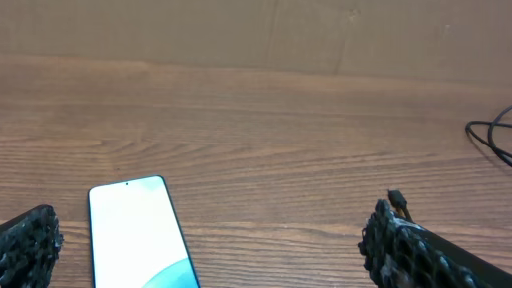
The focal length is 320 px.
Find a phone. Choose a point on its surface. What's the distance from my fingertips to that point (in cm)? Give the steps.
Where the fingertips would meet: at (214, 223), depth ≈ 9.5 cm
Phone: at (138, 243), depth ≈ 26.6 cm
Ahead = object depth − fingertip depth = 26.6 − 9.5 = 17.1 cm
Right of the fingertips ≈ -6.4 cm
Down from the fingertips ≈ 7.7 cm
Distance = √(ahead² + right² + down²) = √(17.1² + (-6.4)² + 7.7²) = 19.8 cm
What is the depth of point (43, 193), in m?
0.32
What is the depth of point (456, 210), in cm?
34.6
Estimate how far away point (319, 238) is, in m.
0.30
